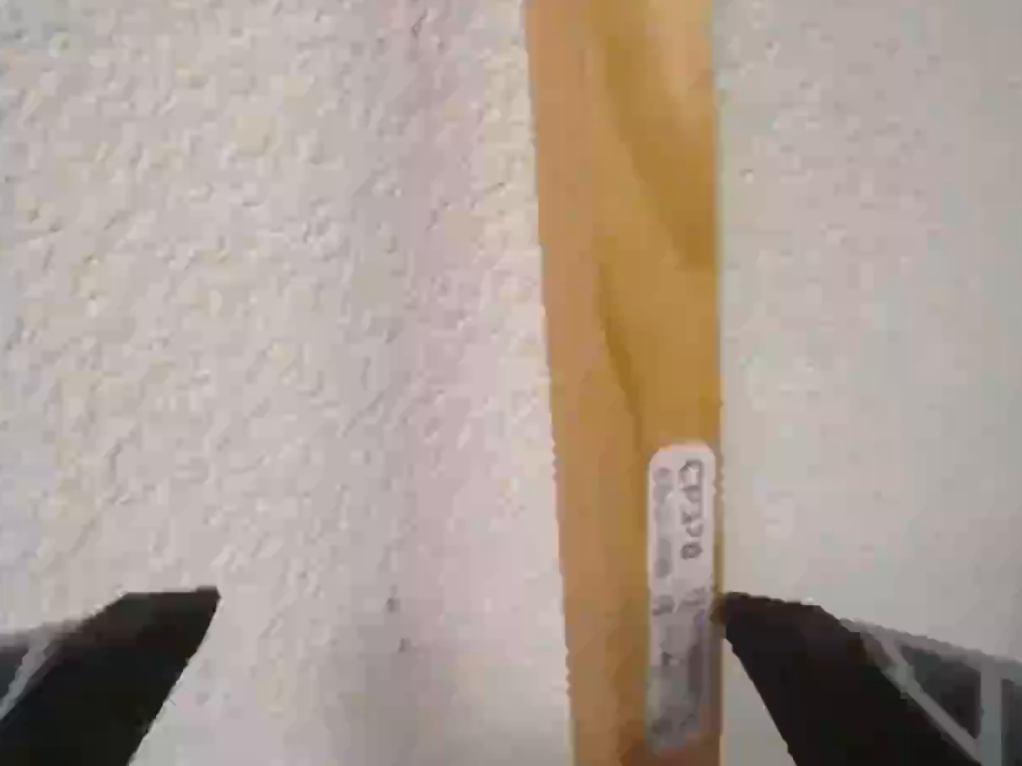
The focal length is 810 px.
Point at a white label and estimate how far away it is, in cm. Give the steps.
Position in the image: (683, 469)
Edges: (681, 747), (682, 443)
Apparent size = √((682 - 681)² + (747 - 443)²) = 304 px
Physical size ≈ 4.6 cm
Distance = focal length × physical size / apparent size = 810 × 4.6 / 304 = 12.3 cm
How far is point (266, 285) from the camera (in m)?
0.157
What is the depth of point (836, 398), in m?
0.240
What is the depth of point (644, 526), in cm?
11.5
